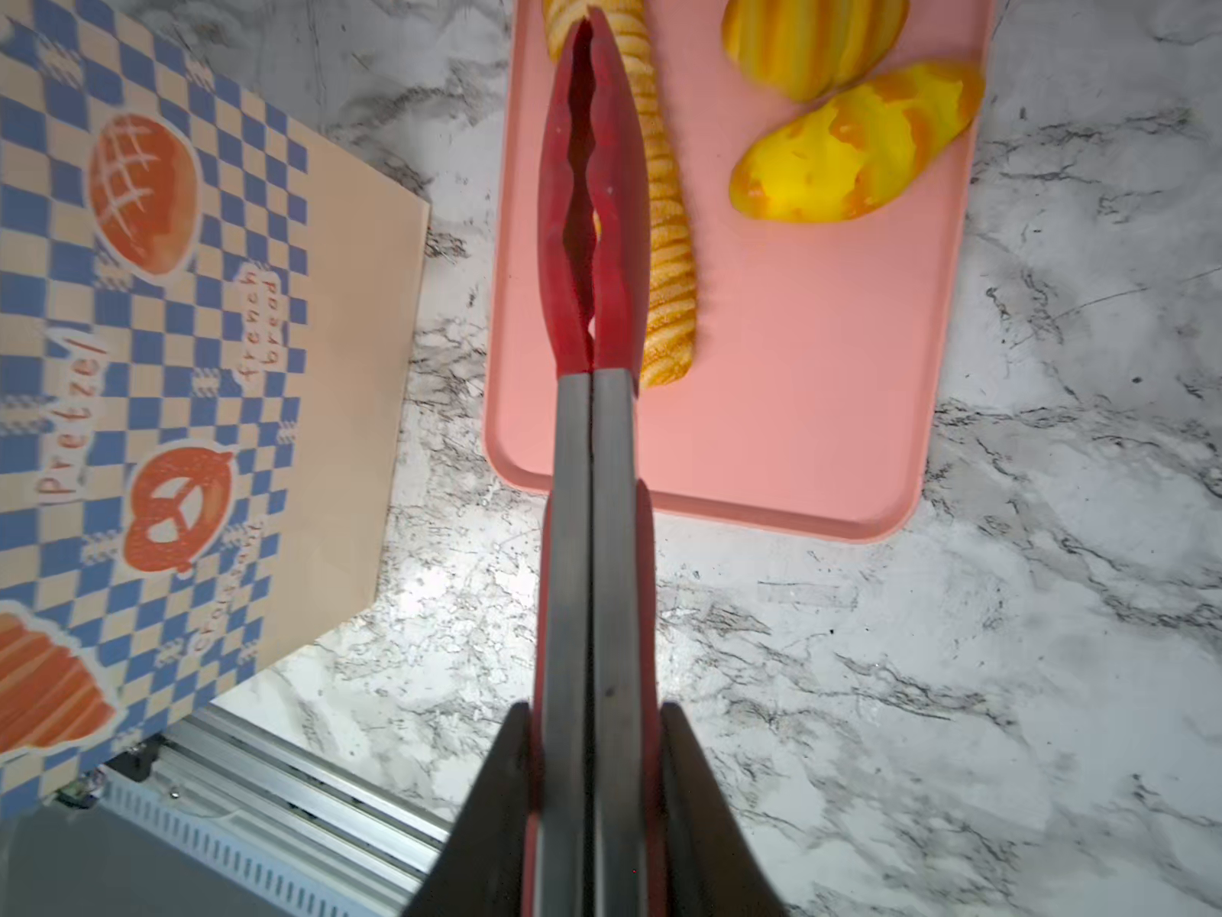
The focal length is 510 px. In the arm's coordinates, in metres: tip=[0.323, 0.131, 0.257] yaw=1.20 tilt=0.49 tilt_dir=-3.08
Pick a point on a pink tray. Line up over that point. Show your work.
Pink tray: pixel (784, 441)
Going straight down, the gripper lands at: (593, 734)
Gap right in the image: about 0.065 m
Gap up in the image: about 0.046 m
Image right, in the arm's axes = (cos(yaw), sin(yaw)) = (cos(1.20), sin(1.20)) = (0.362, 0.932)
Image up, in the arm's axes = (-sin(yaw), cos(yaw)) = (-0.932, 0.362)
Move = gap right * image right + gap up * image up = 0.065 * (0.362, 0.932) + 0.046 * (-0.932, 0.362) = (-0.019, 0.077) m
New position = tip + move = (0.323, 0.131) + (-0.019, 0.077) = (0.304, 0.208) m
Distance to move = sqrt((-0.019)^2 + 0.077^2) = 0.079 m
Lined up before the move (within 0.02 m)? 0.079 >= 0.02, so no
